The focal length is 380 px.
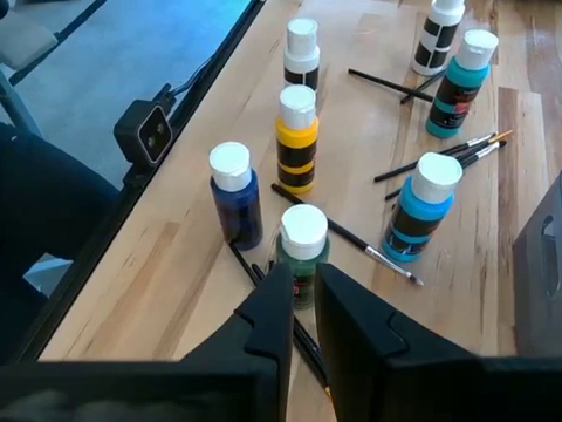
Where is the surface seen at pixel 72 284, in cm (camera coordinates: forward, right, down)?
(30.5, -17.2, 6.0)

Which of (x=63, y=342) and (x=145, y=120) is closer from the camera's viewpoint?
(x=63, y=342)

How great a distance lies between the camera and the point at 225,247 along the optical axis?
32.3 centimetres

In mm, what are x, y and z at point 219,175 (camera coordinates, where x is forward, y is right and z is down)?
(247, -40, -23)

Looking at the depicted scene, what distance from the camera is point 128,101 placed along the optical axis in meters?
1.686

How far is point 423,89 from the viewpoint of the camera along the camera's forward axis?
43.1cm

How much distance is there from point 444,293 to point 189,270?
0.204 m

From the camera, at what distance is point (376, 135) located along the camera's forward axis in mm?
393

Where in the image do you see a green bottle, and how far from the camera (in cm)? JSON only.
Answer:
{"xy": [302, 249], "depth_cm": 21.8}

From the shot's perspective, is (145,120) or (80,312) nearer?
(80,312)

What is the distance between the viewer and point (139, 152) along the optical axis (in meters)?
0.344

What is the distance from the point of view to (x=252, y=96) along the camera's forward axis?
1.419 feet

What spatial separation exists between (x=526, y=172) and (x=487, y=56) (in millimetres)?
119

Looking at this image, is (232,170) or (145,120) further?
(145,120)

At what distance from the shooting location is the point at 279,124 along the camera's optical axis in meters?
0.296

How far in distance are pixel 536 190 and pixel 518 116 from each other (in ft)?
0.327

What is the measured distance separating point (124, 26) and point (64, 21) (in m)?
0.371

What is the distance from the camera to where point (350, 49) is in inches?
18.79
